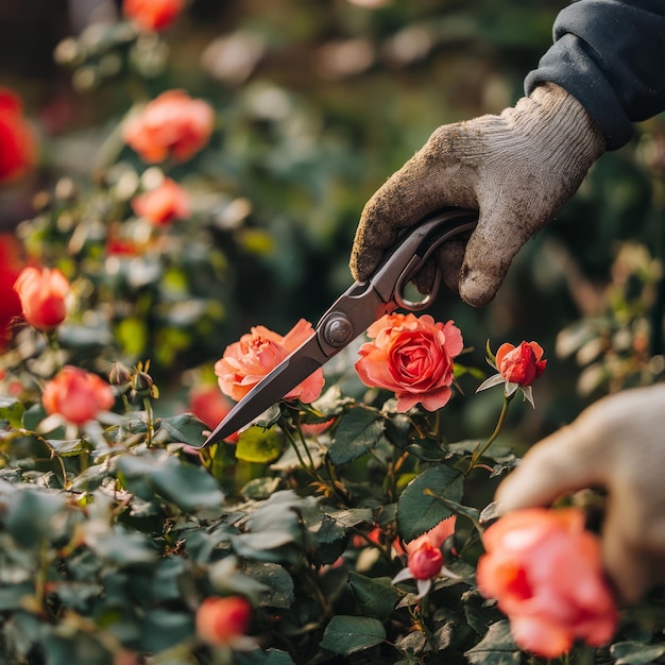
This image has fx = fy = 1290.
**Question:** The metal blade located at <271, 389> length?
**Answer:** 8.6 cm.

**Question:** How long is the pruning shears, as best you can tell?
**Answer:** 20.3 cm.

